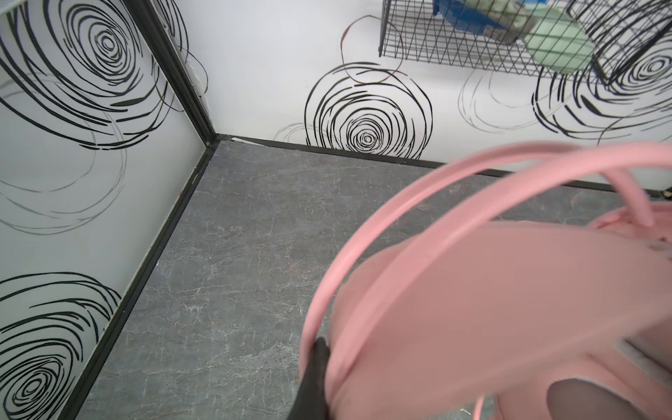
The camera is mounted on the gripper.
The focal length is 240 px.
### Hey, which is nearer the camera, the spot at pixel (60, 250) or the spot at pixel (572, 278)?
The spot at pixel (572, 278).

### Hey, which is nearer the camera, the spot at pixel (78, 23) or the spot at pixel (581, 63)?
The spot at pixel (581, 63).

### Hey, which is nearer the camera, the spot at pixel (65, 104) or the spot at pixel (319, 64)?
The spot at pixel (65, 104).

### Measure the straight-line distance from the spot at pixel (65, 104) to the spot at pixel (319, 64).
Approximately 0.414 m.

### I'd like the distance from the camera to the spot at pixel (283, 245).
Approximately 0.478 m.

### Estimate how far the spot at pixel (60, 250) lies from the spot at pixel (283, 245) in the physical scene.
Approximately 0.339 m.

